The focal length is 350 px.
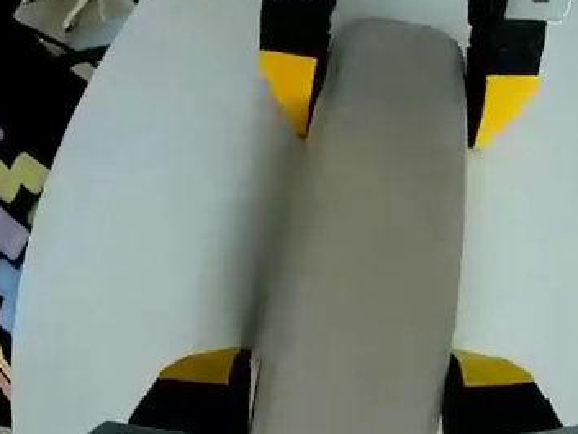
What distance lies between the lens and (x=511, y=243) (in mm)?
123

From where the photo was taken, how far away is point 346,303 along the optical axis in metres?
0.10

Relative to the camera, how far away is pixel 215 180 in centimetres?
15.3

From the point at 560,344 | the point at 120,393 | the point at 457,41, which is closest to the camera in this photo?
the point at 560,344

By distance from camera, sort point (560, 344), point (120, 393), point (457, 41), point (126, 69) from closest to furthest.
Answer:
point (560, 344)
point (120, 393)
point (457, 41)
point (126, 69)

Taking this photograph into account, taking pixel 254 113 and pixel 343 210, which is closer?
pixel 343 210

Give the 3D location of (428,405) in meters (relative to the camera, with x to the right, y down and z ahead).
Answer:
(0.039, 0.057, 0.086)

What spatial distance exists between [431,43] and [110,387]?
21.0 centimetres

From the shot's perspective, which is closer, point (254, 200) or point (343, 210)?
point (343, 210)

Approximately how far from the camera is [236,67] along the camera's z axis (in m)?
0.17

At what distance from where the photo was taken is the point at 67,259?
0.16 meters

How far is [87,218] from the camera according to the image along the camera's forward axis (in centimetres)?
16.0

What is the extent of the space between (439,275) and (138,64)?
0.20 metres

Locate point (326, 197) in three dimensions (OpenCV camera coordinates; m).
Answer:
(0.012, -0.006, 0.113)

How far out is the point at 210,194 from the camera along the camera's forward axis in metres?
0.15

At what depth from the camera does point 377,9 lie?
0.17 metres

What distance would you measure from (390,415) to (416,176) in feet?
0.26

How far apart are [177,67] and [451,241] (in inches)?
6.65

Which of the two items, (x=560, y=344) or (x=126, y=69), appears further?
(x=126, y=69)

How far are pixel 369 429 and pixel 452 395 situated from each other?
27 millimetres

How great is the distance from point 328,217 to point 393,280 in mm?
29

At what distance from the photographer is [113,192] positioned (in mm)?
162

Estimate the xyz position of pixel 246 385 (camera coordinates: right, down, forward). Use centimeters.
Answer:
(-1.4, 5.1, 9.5)
